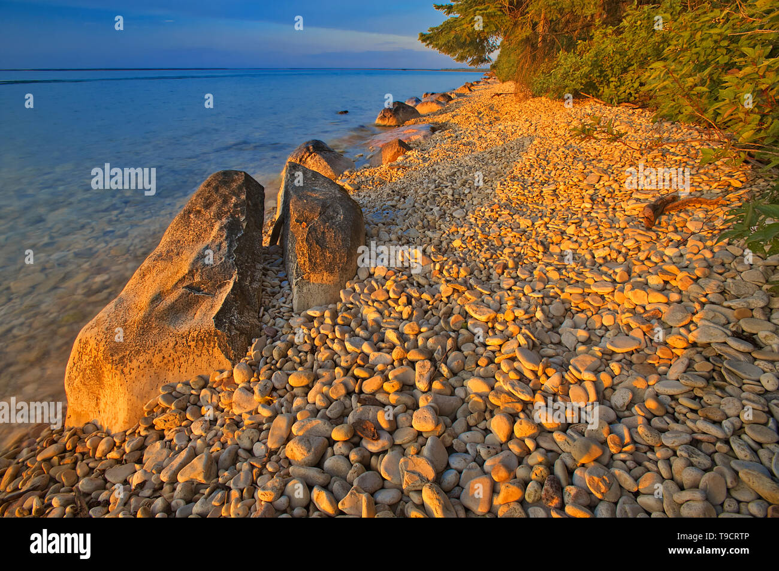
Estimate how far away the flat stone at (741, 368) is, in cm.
224.0
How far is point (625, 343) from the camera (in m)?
2.682
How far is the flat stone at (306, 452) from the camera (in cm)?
225.4
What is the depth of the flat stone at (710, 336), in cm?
249.4
